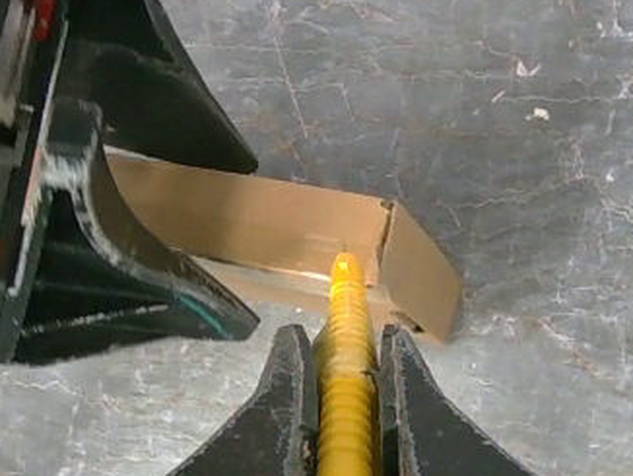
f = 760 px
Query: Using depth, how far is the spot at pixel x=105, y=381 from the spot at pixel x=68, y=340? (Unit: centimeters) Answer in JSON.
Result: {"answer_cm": 20.1}
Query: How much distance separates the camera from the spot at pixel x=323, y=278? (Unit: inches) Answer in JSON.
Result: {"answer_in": 9.7}
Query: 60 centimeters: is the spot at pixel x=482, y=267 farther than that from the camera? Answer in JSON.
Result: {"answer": false}
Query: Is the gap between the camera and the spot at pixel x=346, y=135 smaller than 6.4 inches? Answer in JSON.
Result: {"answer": false}
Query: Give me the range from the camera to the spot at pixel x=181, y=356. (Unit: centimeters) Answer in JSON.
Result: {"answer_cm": 41.3}
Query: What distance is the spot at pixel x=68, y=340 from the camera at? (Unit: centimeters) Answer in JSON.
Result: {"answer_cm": 23.6}
